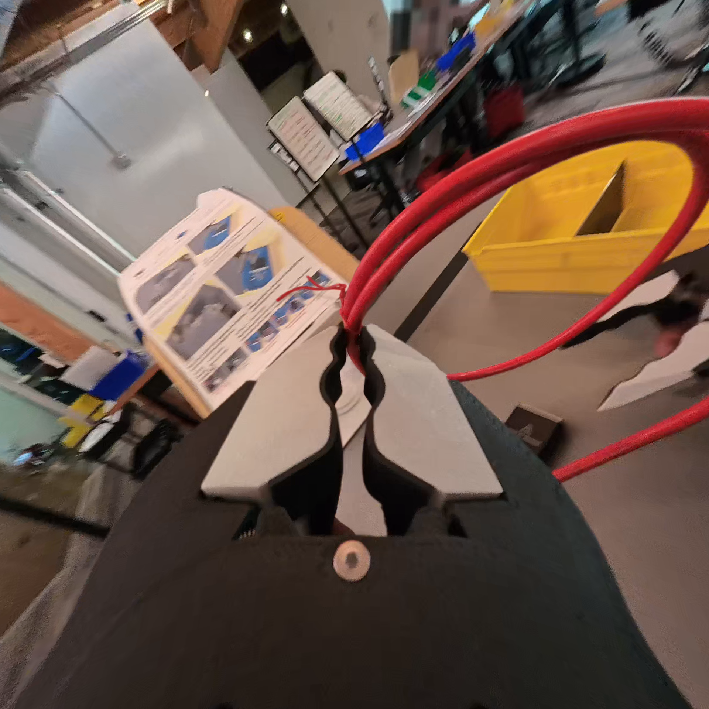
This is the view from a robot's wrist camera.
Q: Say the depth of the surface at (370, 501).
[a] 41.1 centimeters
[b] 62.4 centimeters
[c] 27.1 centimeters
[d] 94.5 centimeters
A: a
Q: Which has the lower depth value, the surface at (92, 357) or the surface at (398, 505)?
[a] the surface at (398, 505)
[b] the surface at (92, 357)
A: a
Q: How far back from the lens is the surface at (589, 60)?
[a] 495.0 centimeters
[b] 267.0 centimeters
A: b
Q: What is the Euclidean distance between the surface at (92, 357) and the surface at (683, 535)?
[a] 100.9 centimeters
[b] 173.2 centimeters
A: b
